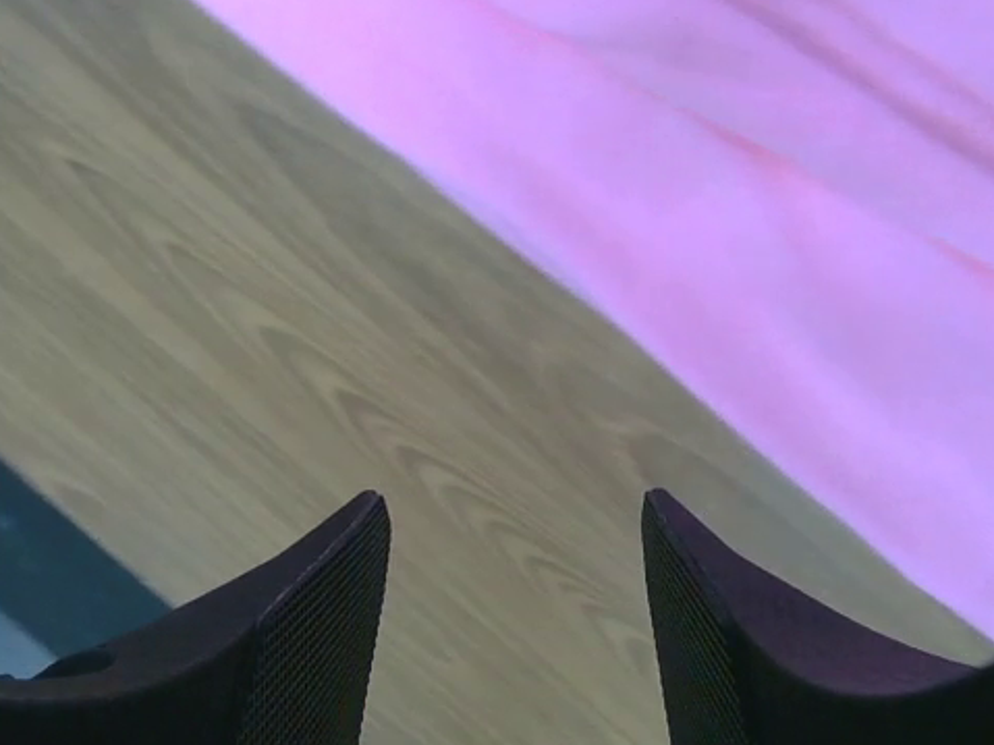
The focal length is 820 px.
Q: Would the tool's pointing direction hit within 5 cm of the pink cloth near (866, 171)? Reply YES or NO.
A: NO
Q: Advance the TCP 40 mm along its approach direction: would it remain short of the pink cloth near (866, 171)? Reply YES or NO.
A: YES
